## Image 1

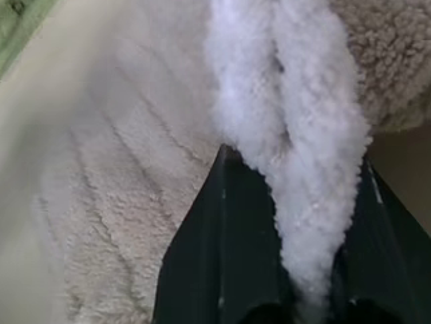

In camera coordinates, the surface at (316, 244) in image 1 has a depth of 6.1 centimeters.
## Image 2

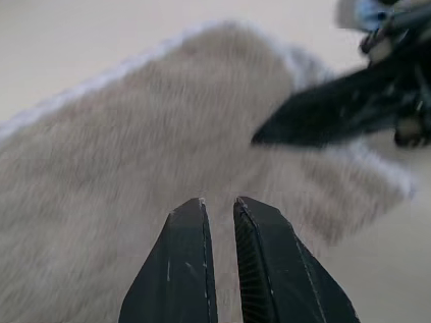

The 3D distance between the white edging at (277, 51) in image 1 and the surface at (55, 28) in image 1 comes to 28.5 centimeters.
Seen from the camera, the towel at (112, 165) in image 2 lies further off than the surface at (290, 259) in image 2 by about 11.0 centimeters.
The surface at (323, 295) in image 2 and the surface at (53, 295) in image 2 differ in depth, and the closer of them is the surface at (323, 295) in image 2.
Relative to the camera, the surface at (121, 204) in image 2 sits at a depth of 17.3 centimeters.
